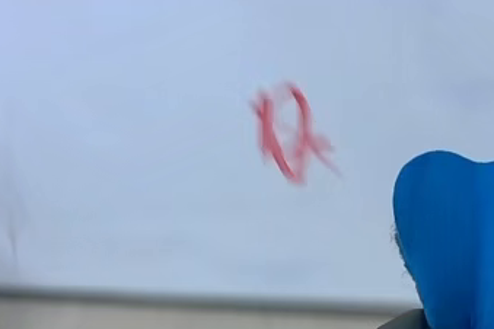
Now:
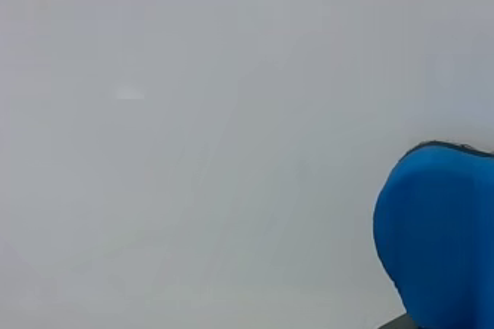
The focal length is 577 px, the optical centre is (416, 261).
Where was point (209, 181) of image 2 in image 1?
[117, 0]
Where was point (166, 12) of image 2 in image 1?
out of view
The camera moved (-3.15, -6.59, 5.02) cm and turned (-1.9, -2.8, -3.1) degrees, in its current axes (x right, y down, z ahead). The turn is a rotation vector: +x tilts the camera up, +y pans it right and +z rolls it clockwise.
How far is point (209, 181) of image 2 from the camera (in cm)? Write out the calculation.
Match in image 1: (117, 0)
Lens distortion: small
Corrected for the turn = (117, 0) rotated by (1.9, 2.8, 3.1) degrees = (162, -32)
Disparity in y = -32 − 181 = -213 px
Pixels from centre = -32 − 261 = -293 px
Depth = (focal length × move down − pixels from centre × move ahead) ÷ disparity = (577 × (-6.59) − (-293) × 5.02) ÷ (-213) = (-3802.43 − (-1470.86)) ÷ (-213) = -2331.57 ÷ (-213) = 10.9 cm
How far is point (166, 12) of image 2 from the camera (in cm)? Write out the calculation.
Match in image 1: out of view, so can't triangulate
Depth by eye ≈ 8.8 cm
